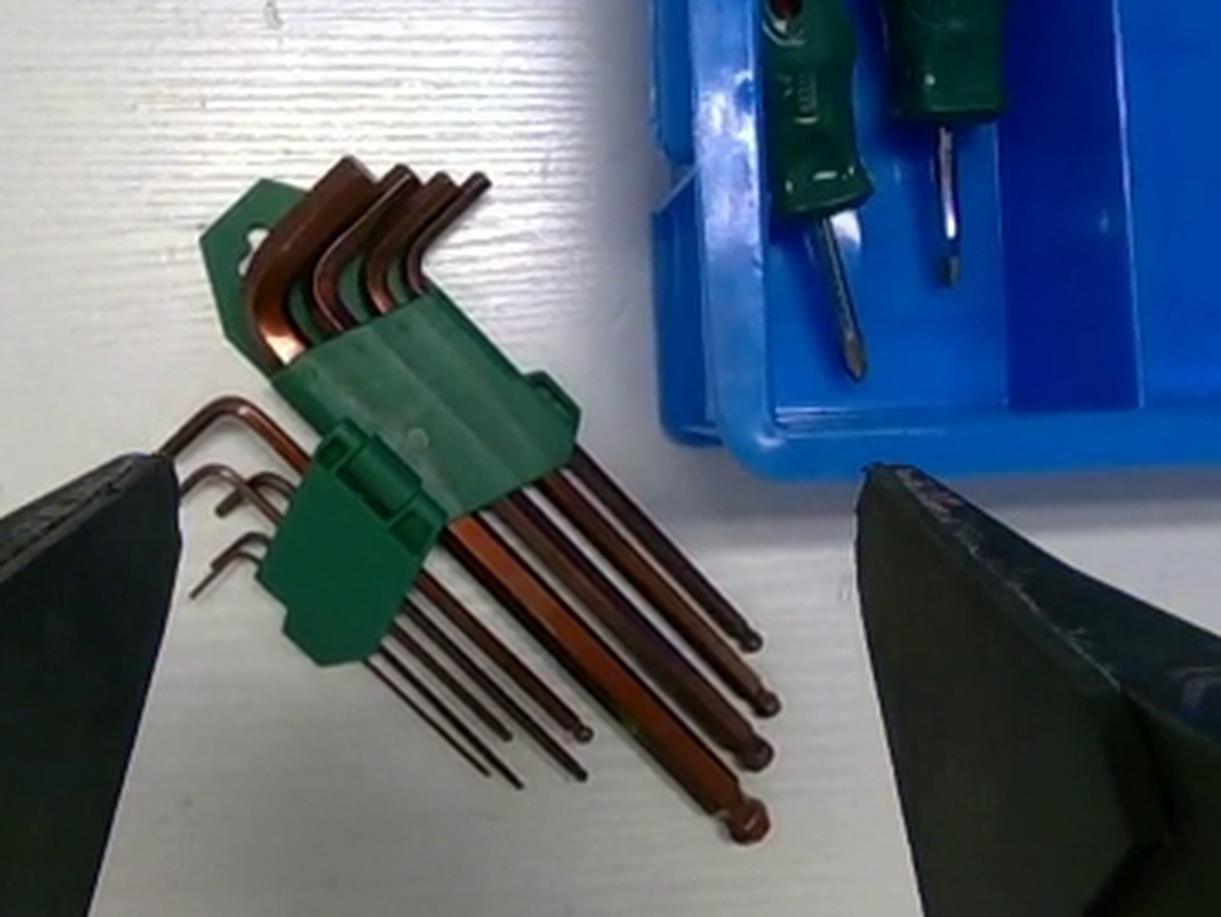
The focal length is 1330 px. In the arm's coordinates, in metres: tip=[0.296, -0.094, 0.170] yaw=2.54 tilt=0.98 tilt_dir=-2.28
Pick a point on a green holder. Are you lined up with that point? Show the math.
Green holder: pixel (430, 423)
Going straight down, the gripper lands at: (441, 477)
Gap right in the picture ≈ -0.003 m
Gap up in the picture ≈ 0.013 m
Picture right, in the arm's axes = (cos(yaw), sin(yaw)) = (cos(2.54), sin(2.54)) = (-0.824, 0.566)
Picture up, in the arm's axes = (-sin(yaw), cos(yaw)) = (-0.566, -0.824)
Move = gap right × picture right + gap up × picture up = -0.003 × (-0.824, 0.566) + 0.013 × (-0.566, -0.824) = (-0.005, -0.012) m
New position = tip + move = (0.296, -0.094) + (-0.005, -0.012) = (0.291, -0.106) m
Length of the move = √((-0.005)² + (-0.012)²) = 0.013 m
Lined up (within 0.02 m)? 0.013 < 0.02, so yes
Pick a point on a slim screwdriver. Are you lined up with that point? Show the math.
Slim screwdriver: pixel (811, 143)
Going straight down, the gripper lands at: (441, 477)
Gap right in the picture ≈ 0.078 m
Gap up in the picture ≈ 0.073 m
Picture right, in the arm's axes = (cos(yaw), sin(yaw)) = (cos(2.54), sin(2.54)) = (-0.824, 0.566)
Picture up, in the arm's axes = (-sin(yaw), cos(yaw)) = (-0.566, -0.824)
Move = gap right × picture right + gap up × picture up = 0.078 × (-0.824, 0.566) + 0.073 × (-0.566, -0.824) = (-0.106, -0.016) m
New position = tip + move = (0.296, -0.094) + (-0.106, -0.016) = (0.190, -0.110) m
Length of the move = √((-0.106)² + (-0.016)²) = 0.107 m
Lined up (within 0.02 m)? 0.107 ≥ 0.02, so no
